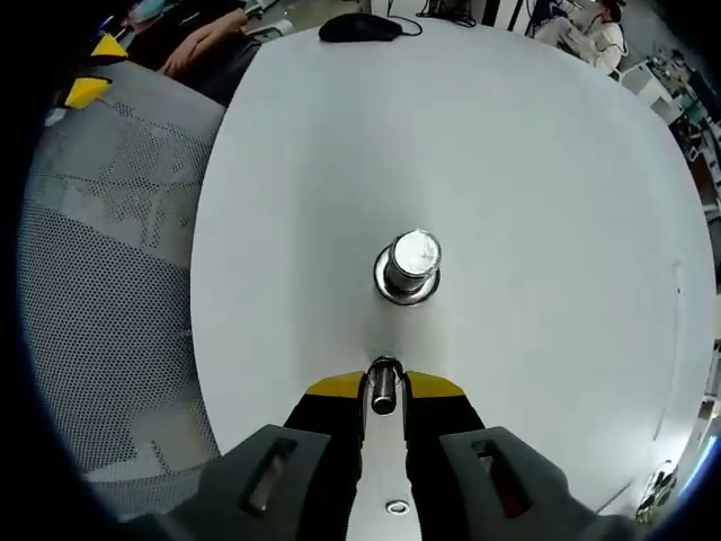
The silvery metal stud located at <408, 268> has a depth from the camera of 8 centimetres.
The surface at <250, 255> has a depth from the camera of 16 centimetres.
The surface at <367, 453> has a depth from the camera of 13 centimetres.
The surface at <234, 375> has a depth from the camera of 14 centimetres.
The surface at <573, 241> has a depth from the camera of 14 centimetres.
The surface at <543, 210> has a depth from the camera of 15 centimetres.
